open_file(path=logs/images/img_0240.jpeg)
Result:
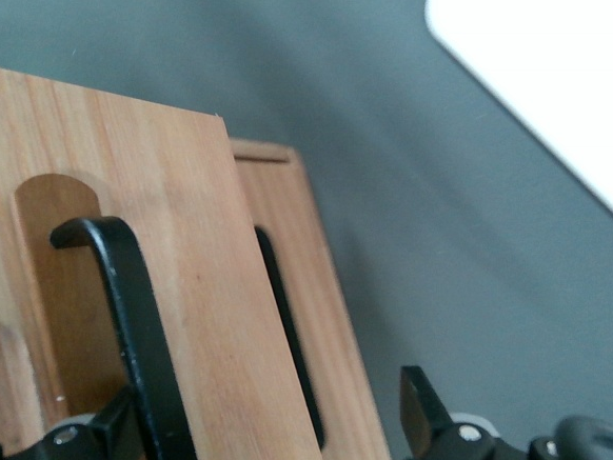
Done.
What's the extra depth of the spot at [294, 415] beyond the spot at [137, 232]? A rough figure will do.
28 millimeters behind.
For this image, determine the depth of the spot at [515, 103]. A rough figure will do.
Maybe 297 millimeters.
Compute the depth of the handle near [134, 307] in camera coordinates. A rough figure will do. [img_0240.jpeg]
It's 118 millimeters away.
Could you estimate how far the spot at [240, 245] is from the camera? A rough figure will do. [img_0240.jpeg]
Somewhere near 213 millimeters.
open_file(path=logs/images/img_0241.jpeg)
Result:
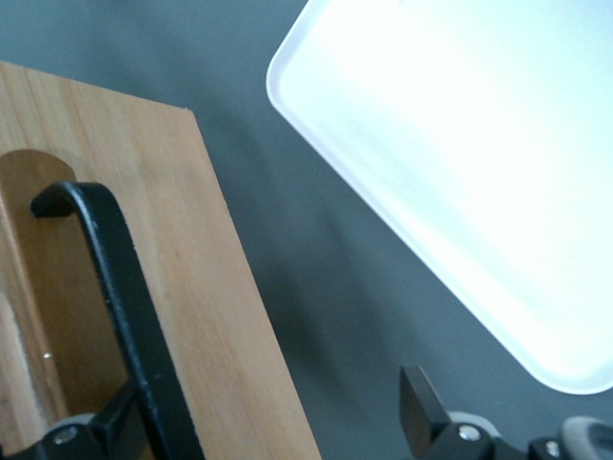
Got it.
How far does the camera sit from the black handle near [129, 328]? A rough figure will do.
Its depth is about 118 millimeters.
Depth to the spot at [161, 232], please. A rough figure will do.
Roughly 194 millimeters from the viewpoint.
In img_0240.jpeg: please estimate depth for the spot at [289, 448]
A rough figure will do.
Looks like 193 millimeters.
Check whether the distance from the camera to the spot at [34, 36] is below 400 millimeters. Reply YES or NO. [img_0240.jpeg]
NO
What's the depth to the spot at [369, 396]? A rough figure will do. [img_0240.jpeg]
Looks like 390 millimeters.
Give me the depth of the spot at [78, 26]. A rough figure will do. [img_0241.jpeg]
It's 541 millimeters away.
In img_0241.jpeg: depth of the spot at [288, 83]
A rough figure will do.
Roughly 389 millimeters.
